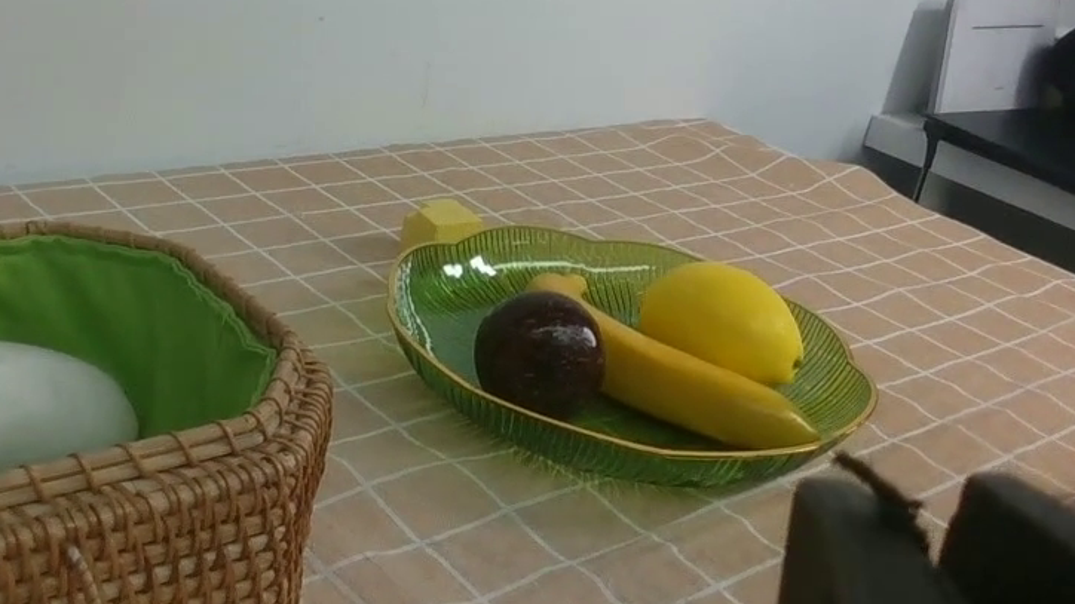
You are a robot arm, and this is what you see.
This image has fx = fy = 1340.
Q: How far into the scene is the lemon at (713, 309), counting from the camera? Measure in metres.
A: Somewhere near 0.722 m.
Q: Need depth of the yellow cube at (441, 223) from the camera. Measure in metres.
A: Around 0.825 m.
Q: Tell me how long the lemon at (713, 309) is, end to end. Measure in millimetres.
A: Somewhere around 89 mm.
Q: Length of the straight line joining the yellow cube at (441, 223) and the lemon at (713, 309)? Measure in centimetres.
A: Looks like 18.2 cm.
